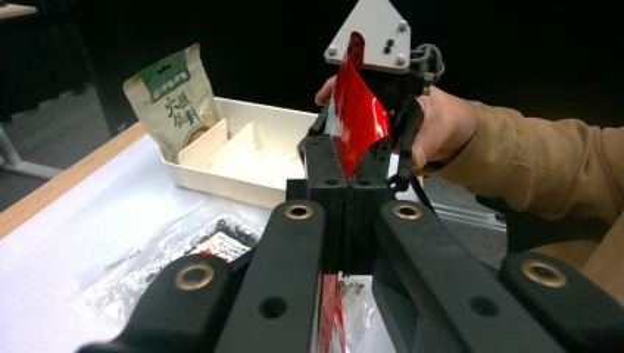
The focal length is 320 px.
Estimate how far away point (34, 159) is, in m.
1.65
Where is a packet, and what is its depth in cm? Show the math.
Location: (168, 90)
Edges: (158, 62), (198, 137)
Apparent span = sqrt((198 - 158)**2 + (137 - 62)**2) = 85 px
Real span ~ 12.3 cm
Distance from the camera = focal length * real span / apparent span = 320 * 12.3 / 85 = 46.3 cm
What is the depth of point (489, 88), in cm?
78.2
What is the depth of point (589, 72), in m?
0.69
